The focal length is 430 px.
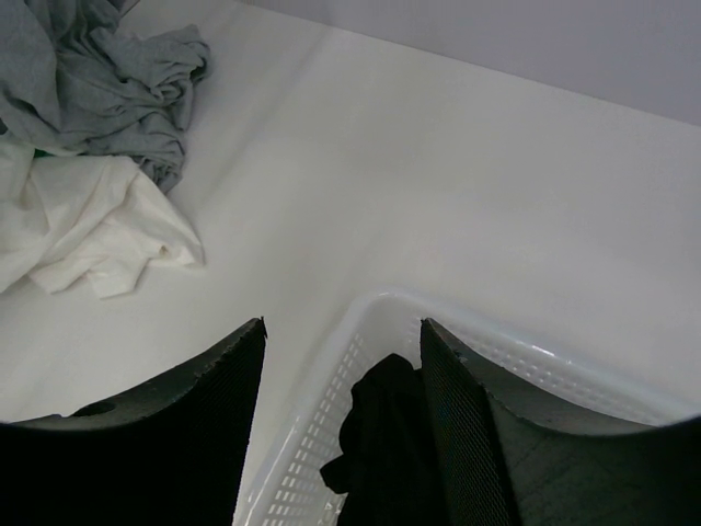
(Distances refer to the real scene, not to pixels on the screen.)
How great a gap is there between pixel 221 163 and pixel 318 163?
0.129 metres

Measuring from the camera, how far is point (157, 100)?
1.796 feet

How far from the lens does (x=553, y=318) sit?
0.459 meters

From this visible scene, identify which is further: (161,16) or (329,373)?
(161,16)

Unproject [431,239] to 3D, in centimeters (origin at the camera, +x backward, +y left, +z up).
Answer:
(-50.6, -9.5, 3.2)

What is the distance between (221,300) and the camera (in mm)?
484

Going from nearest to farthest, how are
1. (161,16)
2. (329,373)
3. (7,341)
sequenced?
(329,373) < (7,341) < (161,16)

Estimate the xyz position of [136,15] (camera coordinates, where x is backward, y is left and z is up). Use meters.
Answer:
(-0.709, 0.358, 0.419)

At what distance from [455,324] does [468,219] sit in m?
0.194

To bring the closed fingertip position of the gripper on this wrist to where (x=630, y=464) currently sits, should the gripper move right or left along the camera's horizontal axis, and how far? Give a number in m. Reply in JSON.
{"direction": "right", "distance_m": 0.033}

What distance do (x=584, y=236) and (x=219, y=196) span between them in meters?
0.446

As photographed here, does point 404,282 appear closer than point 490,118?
Yes

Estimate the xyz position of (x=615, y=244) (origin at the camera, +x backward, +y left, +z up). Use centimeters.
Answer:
(-49.3, -30.7, 2.5)

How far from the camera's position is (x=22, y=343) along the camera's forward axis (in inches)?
18.58

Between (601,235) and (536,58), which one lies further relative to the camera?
(536,58)

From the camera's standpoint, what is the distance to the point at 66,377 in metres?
0.454

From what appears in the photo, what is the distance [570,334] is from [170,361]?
426 mm

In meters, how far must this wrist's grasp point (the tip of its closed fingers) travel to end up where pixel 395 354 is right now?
0.248

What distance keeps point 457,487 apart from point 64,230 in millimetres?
528

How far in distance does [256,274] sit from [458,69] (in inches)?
16.45

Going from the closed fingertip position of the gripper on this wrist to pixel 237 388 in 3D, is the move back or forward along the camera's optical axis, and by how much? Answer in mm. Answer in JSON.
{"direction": "back", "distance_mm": 39}

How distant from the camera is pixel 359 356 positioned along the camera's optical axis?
1.247ft

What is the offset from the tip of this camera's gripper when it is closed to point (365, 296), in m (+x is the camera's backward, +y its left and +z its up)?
(-0.220, -0.017, -0.005)

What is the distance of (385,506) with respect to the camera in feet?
1.064

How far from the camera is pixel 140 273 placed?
50.1 centimetres

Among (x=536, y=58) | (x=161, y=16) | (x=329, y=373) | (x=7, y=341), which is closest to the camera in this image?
(x=329, y=373)

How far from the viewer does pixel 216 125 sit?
59.6cm
